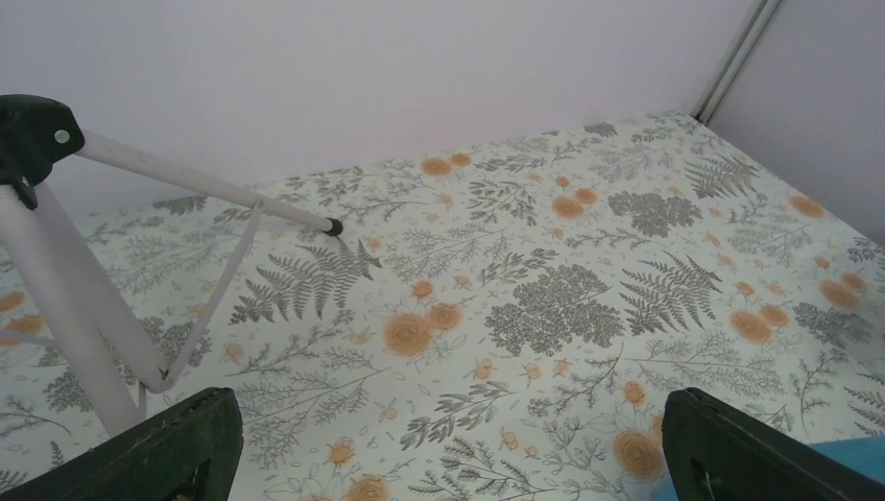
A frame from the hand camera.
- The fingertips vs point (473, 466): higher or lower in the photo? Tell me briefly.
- In the photo, the fingertips appear higher than point (473, 466).
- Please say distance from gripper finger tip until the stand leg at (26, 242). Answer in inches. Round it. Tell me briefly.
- The distance from the fingertips to the stand leg at (26, 242) is 7 in.
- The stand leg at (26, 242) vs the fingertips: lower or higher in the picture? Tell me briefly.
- The stand leg at (26, 242) is higher in the picture.
